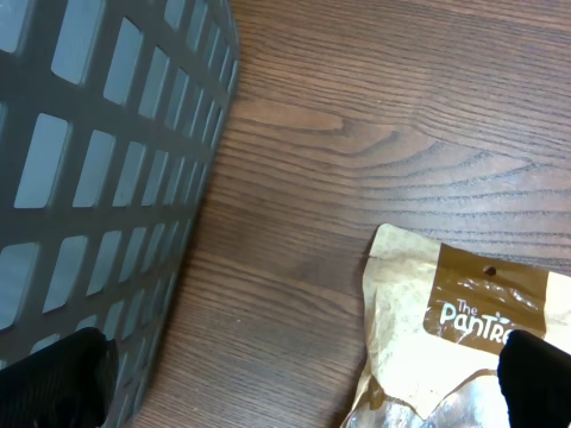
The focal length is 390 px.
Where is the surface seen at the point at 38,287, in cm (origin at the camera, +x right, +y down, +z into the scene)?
(-8.1, 2.4, 12.8)

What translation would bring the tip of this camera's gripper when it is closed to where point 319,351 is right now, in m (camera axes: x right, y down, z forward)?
(0.023, 0.066, 0.186)

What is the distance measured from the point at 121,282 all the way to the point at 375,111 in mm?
197

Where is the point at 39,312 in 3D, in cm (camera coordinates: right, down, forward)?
(-8.3, 3.3, 13.2)

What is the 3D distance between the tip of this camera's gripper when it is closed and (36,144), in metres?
0.088

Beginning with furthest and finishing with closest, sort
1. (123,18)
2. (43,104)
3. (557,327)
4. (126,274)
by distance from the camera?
(557,327), (126,274), (123,18), (43,104)

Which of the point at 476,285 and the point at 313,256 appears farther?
the point at 313,256

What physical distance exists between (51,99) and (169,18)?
2.79 inches

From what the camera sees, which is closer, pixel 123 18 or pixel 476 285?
pixel 123 18

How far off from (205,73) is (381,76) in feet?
0.419

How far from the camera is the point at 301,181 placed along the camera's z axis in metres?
0.282

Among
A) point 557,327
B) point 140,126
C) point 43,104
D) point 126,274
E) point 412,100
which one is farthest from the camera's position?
point 412,100

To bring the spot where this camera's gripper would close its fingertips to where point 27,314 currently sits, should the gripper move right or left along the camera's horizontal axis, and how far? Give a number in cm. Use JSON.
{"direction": "left", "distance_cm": 8.5}

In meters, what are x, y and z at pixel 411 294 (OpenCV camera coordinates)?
(0.080, 0.051, 0.242)

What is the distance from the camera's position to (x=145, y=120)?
0.539ft

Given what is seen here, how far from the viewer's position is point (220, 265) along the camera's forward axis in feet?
0.963

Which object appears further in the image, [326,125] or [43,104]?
[326,125]

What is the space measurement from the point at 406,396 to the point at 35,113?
23.8 centimetres

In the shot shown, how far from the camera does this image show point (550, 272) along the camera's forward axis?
0.244m

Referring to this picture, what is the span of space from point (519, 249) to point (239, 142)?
21.1cm

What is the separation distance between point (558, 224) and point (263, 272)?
20.6 cm

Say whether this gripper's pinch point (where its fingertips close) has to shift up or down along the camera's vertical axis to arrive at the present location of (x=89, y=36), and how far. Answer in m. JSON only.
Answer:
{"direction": "up", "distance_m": 0.086}

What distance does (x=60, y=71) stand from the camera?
107 millimetres

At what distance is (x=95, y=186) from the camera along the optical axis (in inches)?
5.58

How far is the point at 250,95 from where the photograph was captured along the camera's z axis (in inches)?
11.36

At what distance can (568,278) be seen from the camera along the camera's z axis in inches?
9.50

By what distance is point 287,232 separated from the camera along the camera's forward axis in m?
0.284
